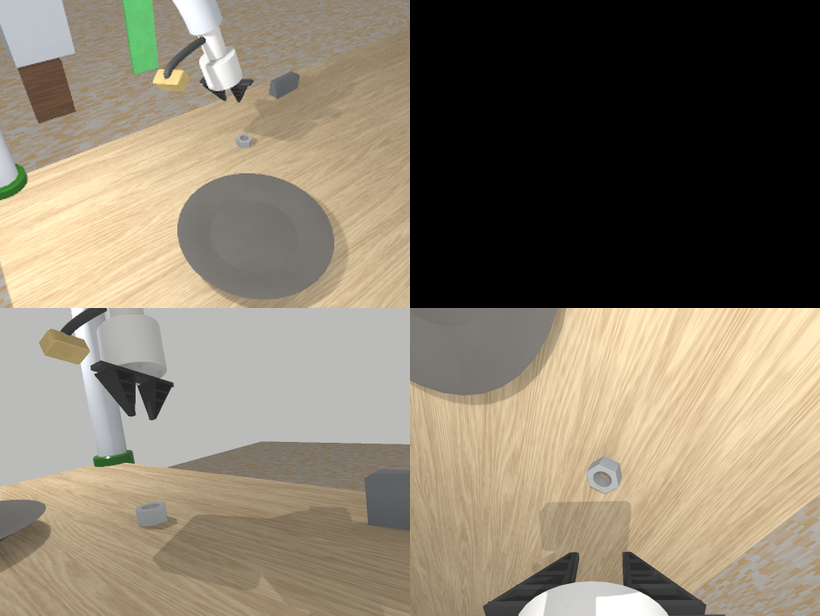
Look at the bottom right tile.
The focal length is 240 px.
The nut at column 602, row 480 closer than 50 cm to the lens? (Y/N)
Y
Give me the range from the camera to the point at column 775, row 476. Use a full sentence.
The depth of the point at column 775, row 476 is 21.8 cm.
is the point at column 528, row 522 behind the point at column 704, row 541 depth-wise
(Y/N)
Y
Depth of the point at column 683, row 459 from the viewer? Use a full sentence.
The camera sees the point at column 683, row 459 at a depth of 23.2 cm.
Roughly how far is the nut at column 602, row 480 from the point at column 809, row 558 in the actual scene? Use a full sentence.
The nut at column 602, row 480 and the point at column 809, row 558 sit about 163.2 cm from each other.
Determine whether the point at column 527, row 544 is located at a distance greater than 60 cm from the camera. (Y/N)
N
Camera-to-point at column 535, row 432 range? Use a full sentence.
Relative to the camera, the point at column 535, row 432 sits at a depth of 26.0 cm.
Along the viewing direction, how far away is the point at column 809, row 558? Use a full sentence.
The estimated depth of the point at column 809, row 558 from the camera is 134.6 cm.
